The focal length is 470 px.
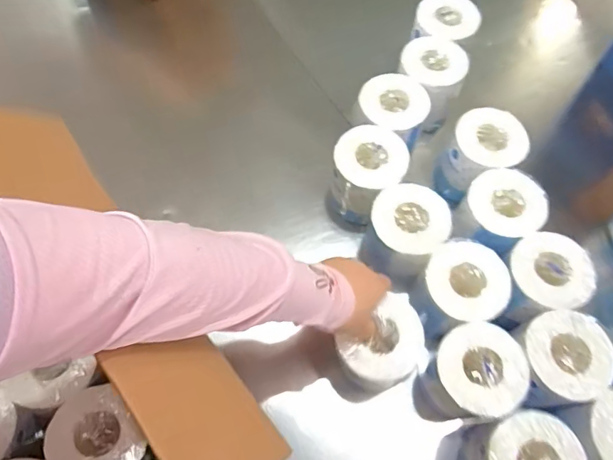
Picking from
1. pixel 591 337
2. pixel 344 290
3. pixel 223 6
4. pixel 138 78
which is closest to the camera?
pixel 344 290

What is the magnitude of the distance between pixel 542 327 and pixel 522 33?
58.3 cm

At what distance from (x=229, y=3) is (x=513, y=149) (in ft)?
2.257

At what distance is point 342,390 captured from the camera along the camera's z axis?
0.641 m

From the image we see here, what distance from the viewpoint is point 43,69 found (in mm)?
1097

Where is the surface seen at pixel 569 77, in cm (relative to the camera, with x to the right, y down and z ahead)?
(48.0, -27.8, 86.4)

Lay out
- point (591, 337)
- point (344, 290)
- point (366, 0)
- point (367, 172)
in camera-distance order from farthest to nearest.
point (366, 0)
point (367, 172)
point (591, 337)
point (344, 290)

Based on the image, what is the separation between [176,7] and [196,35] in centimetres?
6.9

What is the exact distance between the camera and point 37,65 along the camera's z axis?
3.576 ft

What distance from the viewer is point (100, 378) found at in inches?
20.61

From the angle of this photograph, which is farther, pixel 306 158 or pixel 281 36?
pixel 306 158

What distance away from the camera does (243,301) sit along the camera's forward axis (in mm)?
374

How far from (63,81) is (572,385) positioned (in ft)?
3.838

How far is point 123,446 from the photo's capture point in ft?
1.609

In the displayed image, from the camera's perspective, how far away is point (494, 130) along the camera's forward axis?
65.5cm

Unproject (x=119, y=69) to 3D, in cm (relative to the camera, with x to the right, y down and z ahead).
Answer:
(-44.0, -37.9, 111.9)

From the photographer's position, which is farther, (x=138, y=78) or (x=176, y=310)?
(x=138, y=78)

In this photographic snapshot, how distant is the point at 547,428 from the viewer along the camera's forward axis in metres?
0.497

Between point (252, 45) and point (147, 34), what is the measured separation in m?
0.237

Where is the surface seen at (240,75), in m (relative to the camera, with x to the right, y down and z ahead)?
(-0.154, -0.362, 1.114)

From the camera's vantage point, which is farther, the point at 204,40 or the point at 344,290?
the point at 204,40

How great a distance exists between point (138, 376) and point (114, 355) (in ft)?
0.074

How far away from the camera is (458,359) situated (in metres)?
0.528
